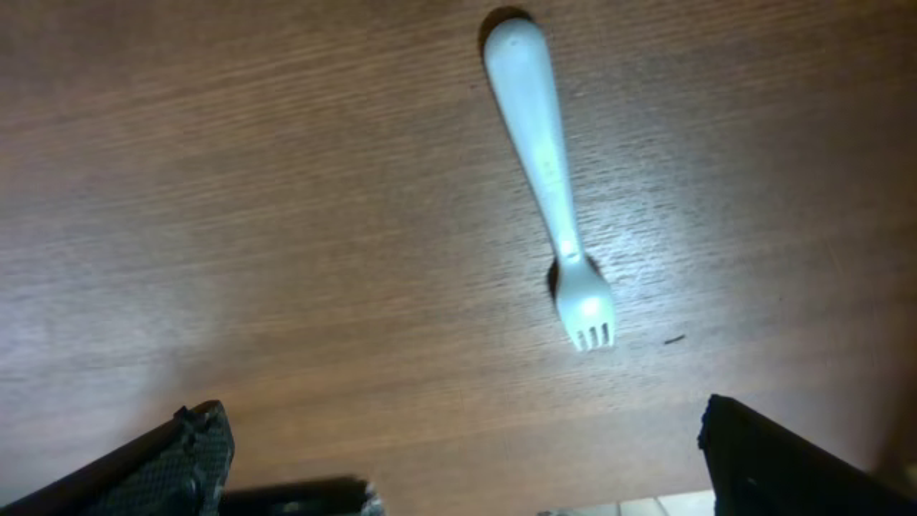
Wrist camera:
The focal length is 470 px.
the fork side-to-side offset from the gripper axis:
Right 21 mm.
end effector to the fork axial:
102 mm.
Cam view up-or-down from the tool axis for the fork:
Up.
